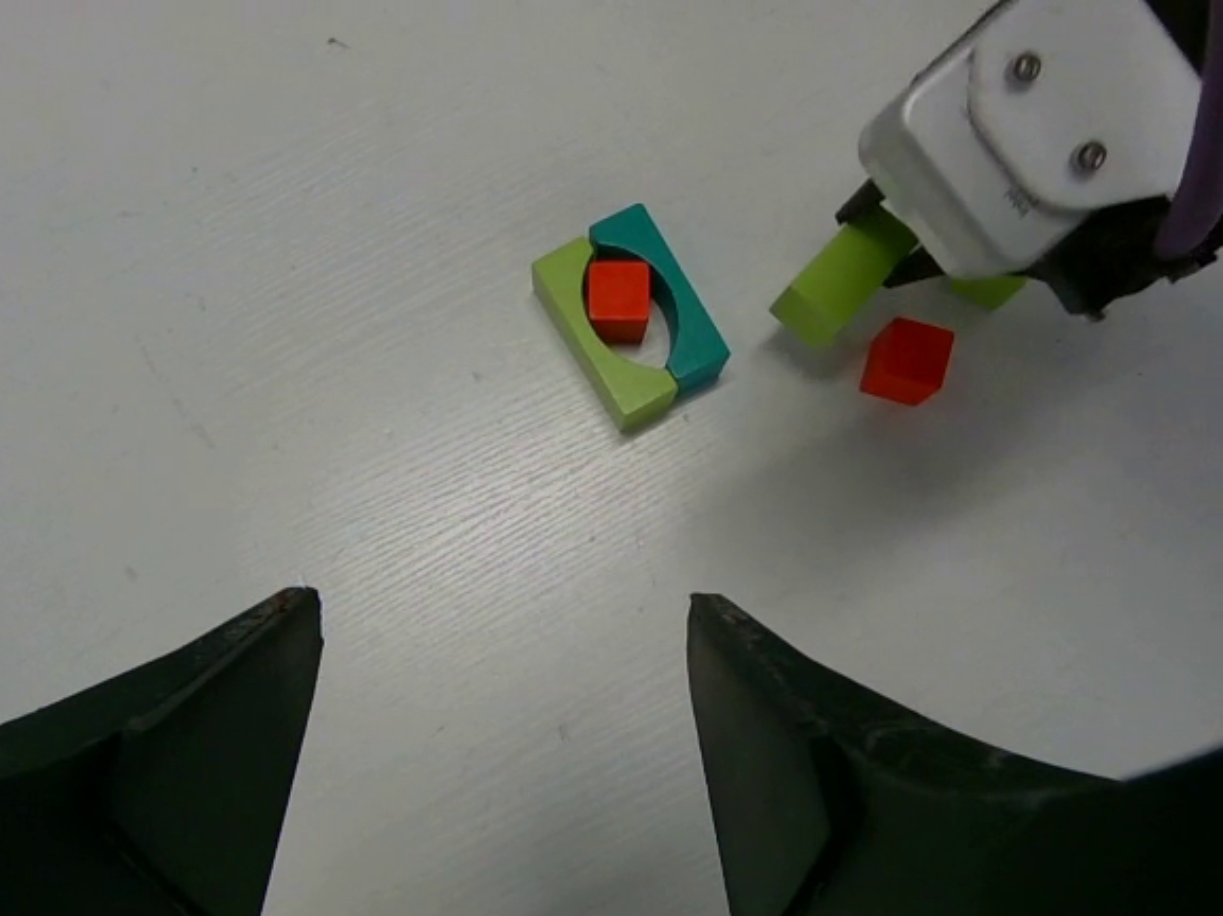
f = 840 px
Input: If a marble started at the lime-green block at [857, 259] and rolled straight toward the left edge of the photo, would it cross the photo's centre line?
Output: yes
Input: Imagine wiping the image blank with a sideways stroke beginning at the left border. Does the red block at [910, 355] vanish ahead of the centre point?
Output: no
